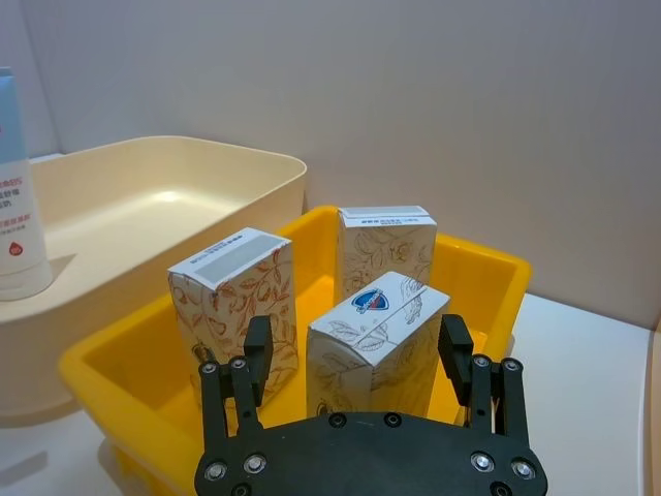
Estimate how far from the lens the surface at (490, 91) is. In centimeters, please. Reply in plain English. Somewhere near 33.5 centimeters.
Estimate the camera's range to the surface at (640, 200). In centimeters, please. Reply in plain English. Somewhere near 31.4 centimeters.
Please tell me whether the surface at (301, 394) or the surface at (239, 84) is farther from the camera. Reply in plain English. Farther: the surface at (239, 84)
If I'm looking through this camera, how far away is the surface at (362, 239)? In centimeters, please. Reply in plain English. 25.7 centimeters, roughly.
